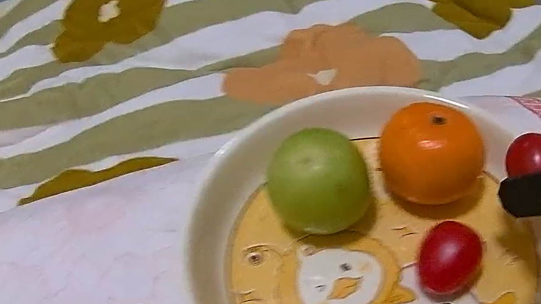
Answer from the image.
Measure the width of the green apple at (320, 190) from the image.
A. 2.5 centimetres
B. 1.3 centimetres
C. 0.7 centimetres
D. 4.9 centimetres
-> D
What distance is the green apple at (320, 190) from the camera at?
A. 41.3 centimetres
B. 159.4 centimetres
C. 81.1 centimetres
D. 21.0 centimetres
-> D
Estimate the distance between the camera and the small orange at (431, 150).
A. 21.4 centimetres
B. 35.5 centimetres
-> A
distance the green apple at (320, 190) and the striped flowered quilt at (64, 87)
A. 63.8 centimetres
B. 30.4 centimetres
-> A
